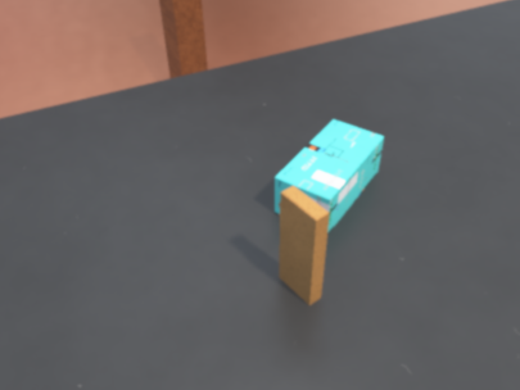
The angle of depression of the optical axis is 41 deg.
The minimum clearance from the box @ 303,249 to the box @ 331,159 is 5 centimetres.
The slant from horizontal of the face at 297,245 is 90 deg.
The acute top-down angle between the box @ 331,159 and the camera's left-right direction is 56 deg.
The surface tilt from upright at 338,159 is 90 deg.
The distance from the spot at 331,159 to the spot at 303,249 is 11 centimetres.
